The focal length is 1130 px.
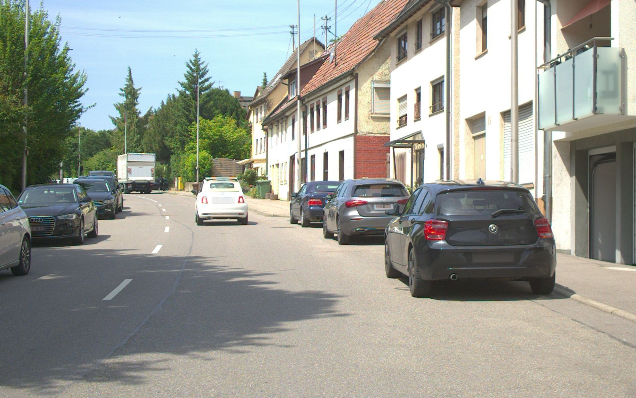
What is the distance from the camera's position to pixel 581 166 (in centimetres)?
2354

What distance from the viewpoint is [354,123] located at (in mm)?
45694

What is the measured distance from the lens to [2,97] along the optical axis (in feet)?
128

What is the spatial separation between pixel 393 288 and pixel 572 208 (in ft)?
30.3

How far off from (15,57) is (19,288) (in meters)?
26.5

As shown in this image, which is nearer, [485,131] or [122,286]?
[122,286]

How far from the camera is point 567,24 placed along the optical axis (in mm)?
22038

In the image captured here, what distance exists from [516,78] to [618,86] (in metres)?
8.86

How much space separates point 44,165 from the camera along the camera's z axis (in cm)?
4727

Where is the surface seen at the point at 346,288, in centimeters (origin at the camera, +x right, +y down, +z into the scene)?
(42, 127, 1553)

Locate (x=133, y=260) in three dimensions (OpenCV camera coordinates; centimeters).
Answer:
(-343, 122, 2140)

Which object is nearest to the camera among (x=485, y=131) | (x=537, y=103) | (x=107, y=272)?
(x=107, y=272)

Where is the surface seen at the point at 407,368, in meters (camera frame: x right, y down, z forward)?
(0.73, 1.38, 9.09)

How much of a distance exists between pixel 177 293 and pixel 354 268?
166 inches

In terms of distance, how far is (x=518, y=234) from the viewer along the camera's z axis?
13439 mm

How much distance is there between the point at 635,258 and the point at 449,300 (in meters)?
8.03

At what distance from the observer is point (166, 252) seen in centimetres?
2336

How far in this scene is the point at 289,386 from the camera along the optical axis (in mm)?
8312

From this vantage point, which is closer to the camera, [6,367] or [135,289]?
[6,367]

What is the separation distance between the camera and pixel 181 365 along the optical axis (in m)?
9.50

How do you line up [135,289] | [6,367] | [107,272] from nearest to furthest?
[6,367] < [135,289] < [107,272]

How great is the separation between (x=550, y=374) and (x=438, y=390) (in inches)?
43.4

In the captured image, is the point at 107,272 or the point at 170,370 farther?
the point at 107,272
